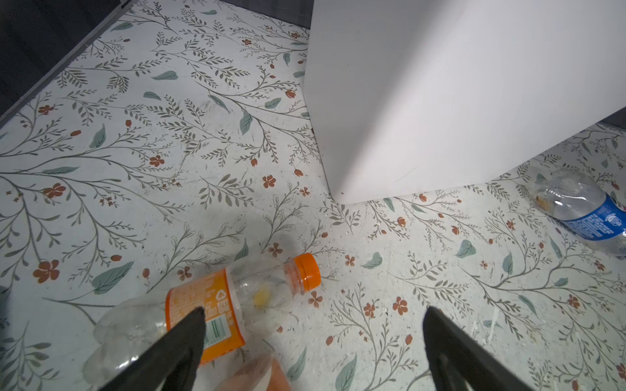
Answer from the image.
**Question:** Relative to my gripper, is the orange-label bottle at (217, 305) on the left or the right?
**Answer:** left

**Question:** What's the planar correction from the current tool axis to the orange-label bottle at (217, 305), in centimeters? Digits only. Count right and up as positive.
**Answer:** (-6.5, -4.4)

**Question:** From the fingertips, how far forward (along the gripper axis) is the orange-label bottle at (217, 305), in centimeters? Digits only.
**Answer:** 4.4

